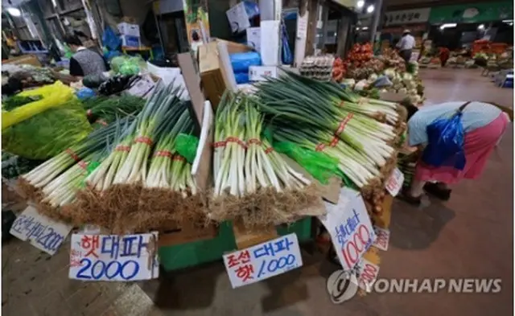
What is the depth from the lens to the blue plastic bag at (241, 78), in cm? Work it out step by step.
Edges: (234, 78), (248, 78)
Physical size across the view ≈ 22.0 cm
Size in the image = 248 − 234 = 14 px
Focal length ≈ 230 px
Distance from the camera = focal length × physical size / size in the image = 230 × 22.0 / 14 = 361.4 cm
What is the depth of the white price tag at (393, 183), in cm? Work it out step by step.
Edges: (401, 171), (388, 192)
Physical size across the view ≈ 15.9 cm
Size in the image = √((401 − 388)² + (192 − 171)²) = 25 px
Distance from the camera = focal length × physical size / size in the image = 230 × 15.9 / 25 = 146.3 cm
